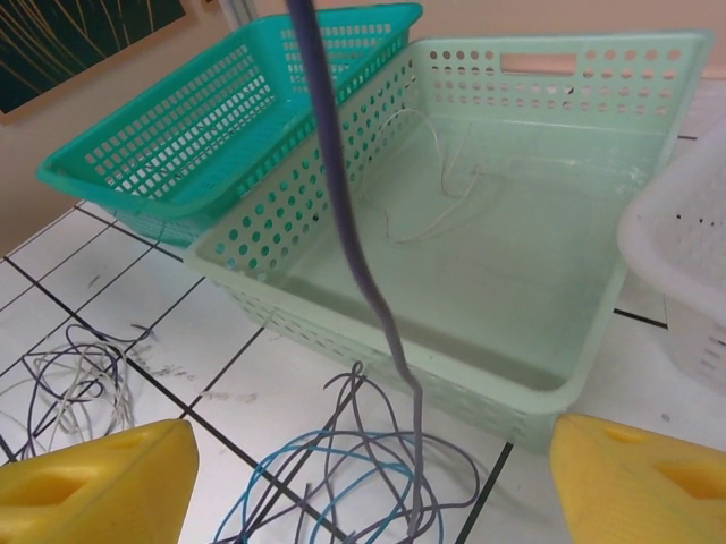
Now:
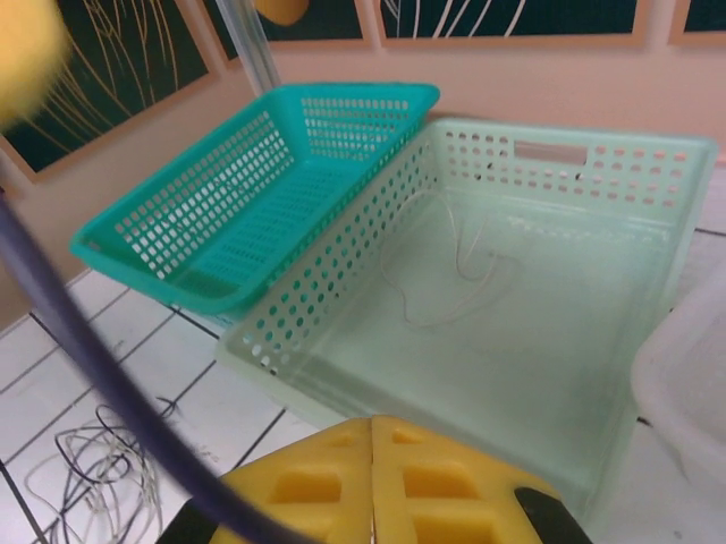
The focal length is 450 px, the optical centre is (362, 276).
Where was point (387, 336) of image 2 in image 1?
[368, 253]
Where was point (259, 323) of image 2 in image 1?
[231, 233]
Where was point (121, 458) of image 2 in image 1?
[95, 383]
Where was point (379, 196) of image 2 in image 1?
[359, 114]
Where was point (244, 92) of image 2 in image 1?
[222, 33]
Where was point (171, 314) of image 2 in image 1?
[148, 249]
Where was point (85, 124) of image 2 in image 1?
[56, 64]
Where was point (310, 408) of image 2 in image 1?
[280, 300]
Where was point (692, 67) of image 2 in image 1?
out of view
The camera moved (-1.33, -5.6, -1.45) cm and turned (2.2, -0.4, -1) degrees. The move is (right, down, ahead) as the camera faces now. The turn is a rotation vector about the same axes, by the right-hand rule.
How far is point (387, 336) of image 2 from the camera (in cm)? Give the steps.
Same point in image 1: (368, 253)
Lens distortion: small
Corrected for the turn = (368, 253) rotated by (-2.2, 0.4, 1) degrees = (371, 270)
Parallax in y = 270 - 336 = -66 px
Pixels from centre = 270 - 276 = -6 px
Depth = (focal length * move down - pixels from centre * move ahead) / parallax = (450 * (-5.6) - (-6) * (-1.45)) / (-66) = (-2520 - 8.7) / (-66) = -2528.7 / (-66) = 38.3 cm
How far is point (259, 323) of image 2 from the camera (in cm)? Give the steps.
Same point in image 1: (231, 233)
Lens distortion: small
Corrected for the turn = (231, 233) rotated by (-2.2, 0.4, 1) degrees = (235, 248)
Parallax in y = 248 - 323 = -75 px
Pixels from centre = 248 - 276 = -28 px
Depth = (focal length * move down - pixels from centre * move ahead) / parallax = (450 * (-5.6) - (-28) * (-1.45)) / (-75) = (-2520 - 40.6) / (-75) = -2560.6 / (-75) = 34.1 cm
